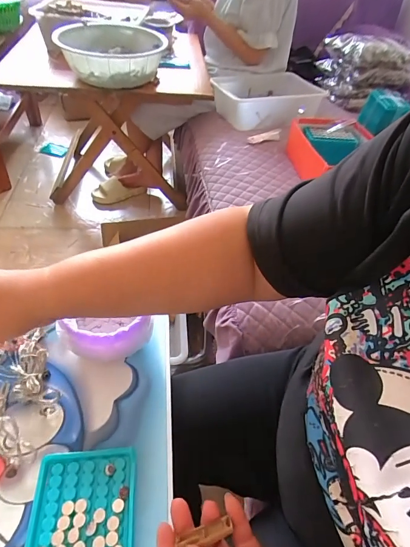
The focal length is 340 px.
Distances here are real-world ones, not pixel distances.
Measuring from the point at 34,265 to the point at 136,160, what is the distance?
569 millimetres

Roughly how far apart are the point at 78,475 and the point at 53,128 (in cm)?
207.3

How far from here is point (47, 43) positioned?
1.271m

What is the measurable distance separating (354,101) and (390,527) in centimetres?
140.7

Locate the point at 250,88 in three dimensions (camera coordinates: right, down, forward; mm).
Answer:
(161, -650, 1191)

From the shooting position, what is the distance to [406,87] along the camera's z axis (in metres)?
1.262

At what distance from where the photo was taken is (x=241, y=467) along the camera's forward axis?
48.7cm

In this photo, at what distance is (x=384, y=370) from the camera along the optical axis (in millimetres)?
246

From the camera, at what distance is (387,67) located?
4.015 feet

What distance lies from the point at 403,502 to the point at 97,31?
1.387 m

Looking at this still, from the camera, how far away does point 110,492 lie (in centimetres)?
34.5

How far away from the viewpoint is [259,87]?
123.0cm

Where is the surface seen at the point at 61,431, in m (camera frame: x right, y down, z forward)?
(-0.166, 0.183, 0.394)

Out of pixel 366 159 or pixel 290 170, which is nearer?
pixel 366 159

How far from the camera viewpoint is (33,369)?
42.3 centimetres

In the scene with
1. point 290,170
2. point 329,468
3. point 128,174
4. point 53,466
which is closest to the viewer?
point 329,468

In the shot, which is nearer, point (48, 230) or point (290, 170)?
point (290, 170)

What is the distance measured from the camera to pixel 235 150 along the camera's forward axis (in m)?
1.005

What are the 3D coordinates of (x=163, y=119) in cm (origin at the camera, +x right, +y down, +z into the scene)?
(-15.6, -58.0, 127.7)

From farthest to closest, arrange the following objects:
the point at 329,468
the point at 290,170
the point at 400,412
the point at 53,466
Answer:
the point at 290,170
the point at 53,466
the point at 329,468
the point at 400,412

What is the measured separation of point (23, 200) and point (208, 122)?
0.873 meters

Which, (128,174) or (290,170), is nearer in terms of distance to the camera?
(290,170)

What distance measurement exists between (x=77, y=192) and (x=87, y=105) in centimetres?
40.6
